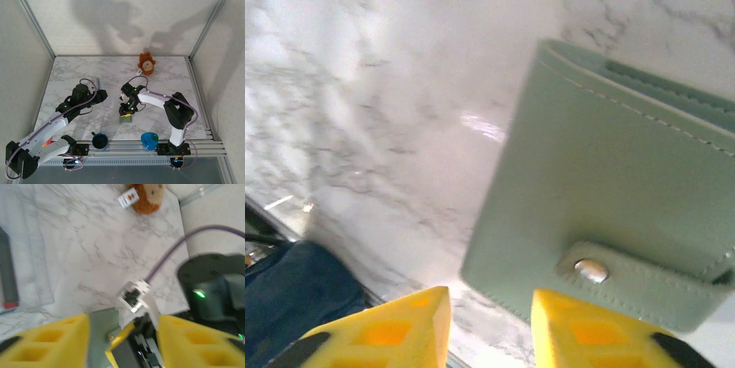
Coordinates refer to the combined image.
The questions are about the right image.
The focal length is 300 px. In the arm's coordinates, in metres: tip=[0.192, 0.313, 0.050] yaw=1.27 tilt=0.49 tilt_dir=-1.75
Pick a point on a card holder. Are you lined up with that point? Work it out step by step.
Card holder: at (605, 176)
Going straight down, the gripper lands at: (523, 255)
Error right in the image ≈ 0.024 m
Error up in the image ≈ 0.039 m
Image right, in the arm's axes = (cos(yaw), sin(yaw)) = (cos(1.27), sin(1.27)) = (0.296, 0.955)
Image up, in the arm's axes = (-sin(yaw), cos(yaw)) = (-0.955, 0.296)
Move = error right × image right + error up × image up = 0.024 × (0.296, 0.955) + 0.039 × (-0.955, 0.296) = (-0.030, 0.034) m
Target = tip + move = (0.192, 0.313) + (-0.030, 0.034) = (0.162, 0.347) m
Distance to move = √((-0.030)² + 0.034²) = 0.045 m
Lined up (within 0.02 m)? 0.045 ≥ 0.02, so no
